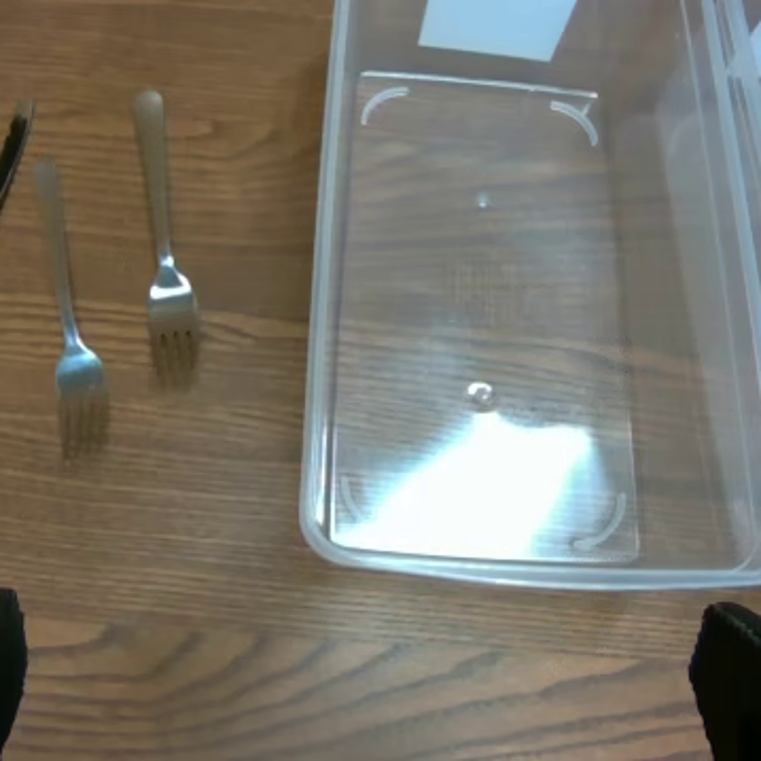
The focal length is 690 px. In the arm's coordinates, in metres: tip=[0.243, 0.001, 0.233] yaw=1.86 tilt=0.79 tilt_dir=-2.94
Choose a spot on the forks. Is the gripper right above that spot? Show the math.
Forks: pixel (64, 316)
Spot straight below the gripper: (313, 620)
Offset right in the picture ~ -0.134 m
Offset up in the picture ~ 0.148 m
Picture right, in the arm's axes = (cos(yaw), sin(yaw)) = (cos(1.86), sin(1.86)) = (-0.285, 0.958)
Picture up, in the arm's axes = (-sin(yaw), cos(yaw)) = (-0.958, -0.285)
Move = offset right * picture right + offset up * picture up = -0.134 * (-0.285, 0.958) + 0.148 * (-0.958, -0.285) = (-0.104, -0.171) m
Goal = tip + move = (0.243, 0.001) + (-0.104, -0.171) = (0.139, -0.170) m
Length of the move = sqrt((-0.104)**2 + (-0.171)**2) = 0.200 m
Lined up (within 0.02 m)? 0.200 >= 0.02, so no
